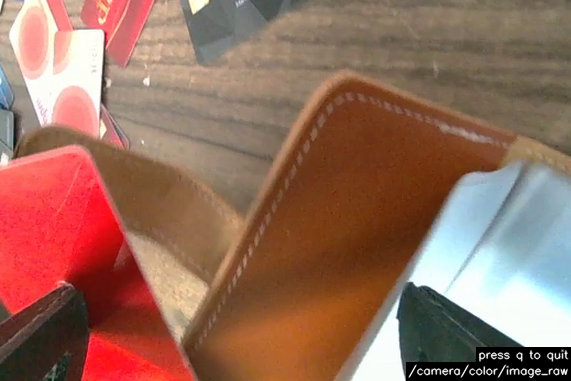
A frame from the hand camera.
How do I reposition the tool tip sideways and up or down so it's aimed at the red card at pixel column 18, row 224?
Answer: Left: 46 mm, then up: 22 mm
